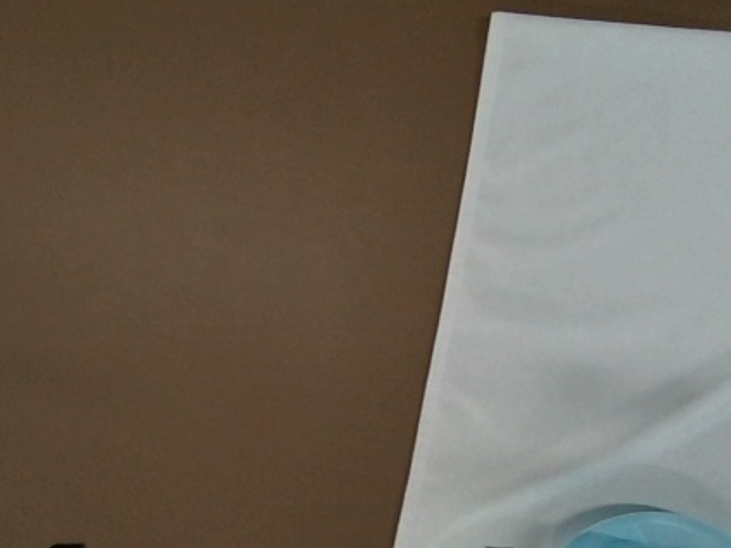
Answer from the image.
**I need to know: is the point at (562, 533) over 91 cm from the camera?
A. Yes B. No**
B. No

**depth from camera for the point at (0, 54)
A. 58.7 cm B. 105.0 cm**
A. 58.7 cm

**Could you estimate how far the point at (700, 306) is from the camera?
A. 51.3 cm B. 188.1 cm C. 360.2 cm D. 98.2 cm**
A. 51.3 cm

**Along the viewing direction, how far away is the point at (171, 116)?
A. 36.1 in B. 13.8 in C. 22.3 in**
C. 22.3 in

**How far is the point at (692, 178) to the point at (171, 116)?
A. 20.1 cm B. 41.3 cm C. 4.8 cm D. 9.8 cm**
B. 41.3 cm

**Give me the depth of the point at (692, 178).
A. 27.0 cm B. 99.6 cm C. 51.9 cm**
C. 51.9 cm

